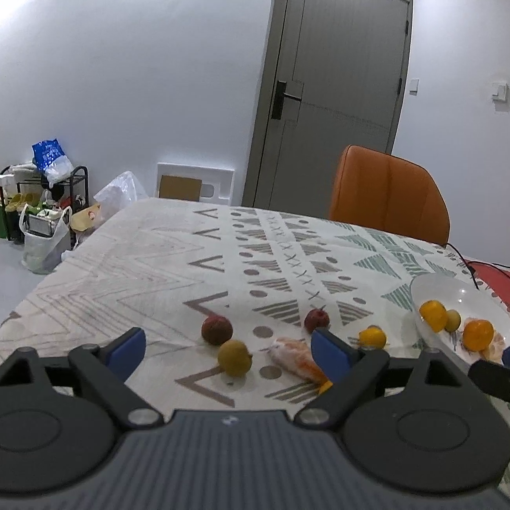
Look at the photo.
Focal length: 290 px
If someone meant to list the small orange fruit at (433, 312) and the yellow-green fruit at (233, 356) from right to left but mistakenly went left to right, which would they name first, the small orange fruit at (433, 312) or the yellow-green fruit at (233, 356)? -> The yellow-green fruit
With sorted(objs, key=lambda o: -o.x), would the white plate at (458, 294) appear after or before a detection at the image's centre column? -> Before
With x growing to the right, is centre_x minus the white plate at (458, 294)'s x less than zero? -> Yes
